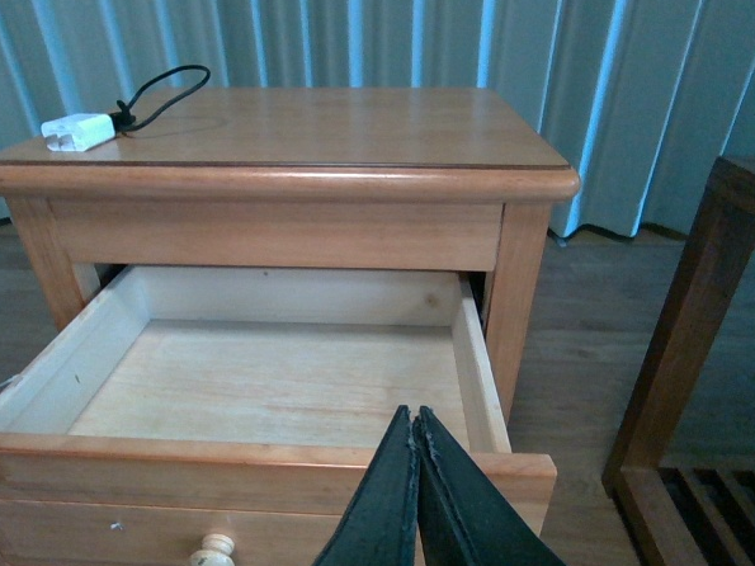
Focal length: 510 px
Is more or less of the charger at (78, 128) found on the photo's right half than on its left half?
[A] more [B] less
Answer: B
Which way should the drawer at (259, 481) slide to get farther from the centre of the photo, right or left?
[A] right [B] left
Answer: B
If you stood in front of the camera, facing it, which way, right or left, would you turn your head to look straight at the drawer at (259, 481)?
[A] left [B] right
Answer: B
